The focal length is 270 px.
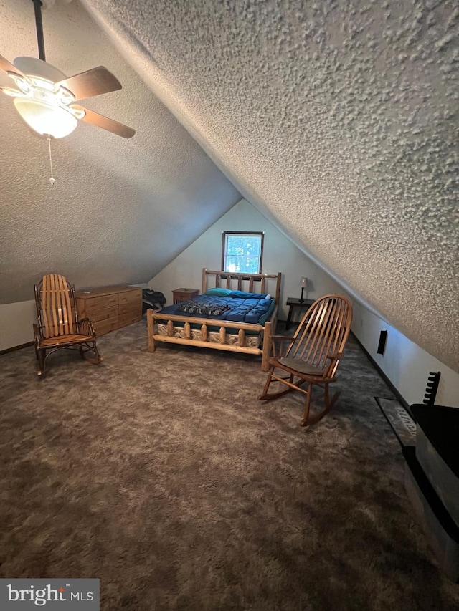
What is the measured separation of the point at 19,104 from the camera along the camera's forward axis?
1364mm

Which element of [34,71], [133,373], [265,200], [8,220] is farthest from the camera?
[133,373]

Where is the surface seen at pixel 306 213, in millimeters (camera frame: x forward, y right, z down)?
(1188, 341, -409)

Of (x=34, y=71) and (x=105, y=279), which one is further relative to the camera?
(x=105, y=279)

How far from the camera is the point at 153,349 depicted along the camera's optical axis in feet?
12.1

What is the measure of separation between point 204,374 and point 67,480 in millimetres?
1643

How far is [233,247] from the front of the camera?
562 centimetres

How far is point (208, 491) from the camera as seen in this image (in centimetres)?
159

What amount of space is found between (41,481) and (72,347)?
8.31 ft

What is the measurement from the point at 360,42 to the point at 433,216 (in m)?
0.30

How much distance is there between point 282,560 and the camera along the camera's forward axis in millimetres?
1257

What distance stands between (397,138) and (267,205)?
182cm

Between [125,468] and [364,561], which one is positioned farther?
[125,468]

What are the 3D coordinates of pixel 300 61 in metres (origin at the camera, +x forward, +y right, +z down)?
(0.40, 0.11, -0.36)

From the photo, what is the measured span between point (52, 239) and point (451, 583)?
12.8 ft

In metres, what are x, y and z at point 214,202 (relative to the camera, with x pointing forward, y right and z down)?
(4.57, -0.25, -1.75)

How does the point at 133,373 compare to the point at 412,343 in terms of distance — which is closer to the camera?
the point at 412,343

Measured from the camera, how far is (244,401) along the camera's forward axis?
8.38ft

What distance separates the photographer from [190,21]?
48cm

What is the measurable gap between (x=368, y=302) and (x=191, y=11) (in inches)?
89.6

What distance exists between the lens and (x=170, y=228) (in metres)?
4.41

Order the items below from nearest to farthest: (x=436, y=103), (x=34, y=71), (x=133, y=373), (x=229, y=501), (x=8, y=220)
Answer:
1. (x=436, y=103)
2. (x=34, y=71)
3. (x=229, y=501)
4. (x=8, y=220)
5. (x=133, y=373)

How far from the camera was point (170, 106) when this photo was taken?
74.7 inches
